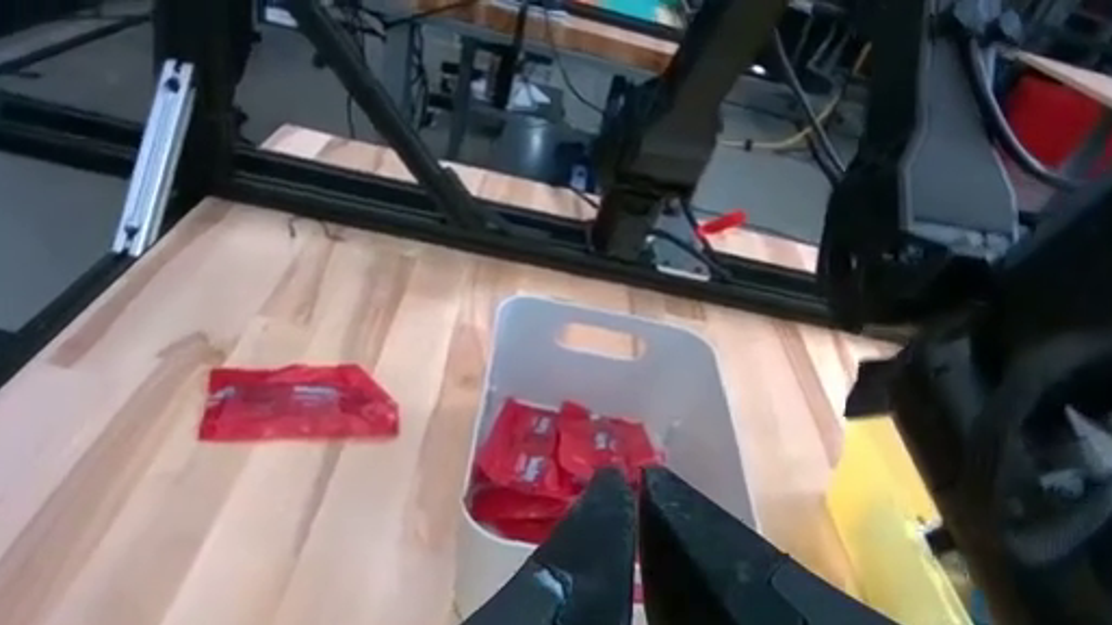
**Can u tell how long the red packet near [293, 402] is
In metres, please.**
around 0.106 m

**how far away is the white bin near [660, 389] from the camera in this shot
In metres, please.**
It's about 0.470 m away.

